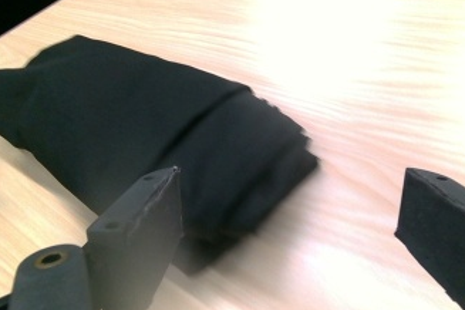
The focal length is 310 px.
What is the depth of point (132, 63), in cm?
24.3
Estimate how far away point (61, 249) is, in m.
0.063
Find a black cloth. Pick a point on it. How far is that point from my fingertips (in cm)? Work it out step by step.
Where the fingertips would meet: pixel (287, 184), depth ≈ 11.2 cm
Black cloth: pixel (117, 113), depth ≈ 21.5 cm
Ahead = object depth − fingertip depth = 21.5 − 11.2 = 10.3 cm
Right of the fingertips ≈ -11.0 cm
Down from the fingertips ≈ -4.3 cm
Distance = √(ahead² + right² + down²) = √(10.3² + (-11.0)² + (-4.3)²) = 15.7 cm
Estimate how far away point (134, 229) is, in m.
0.070
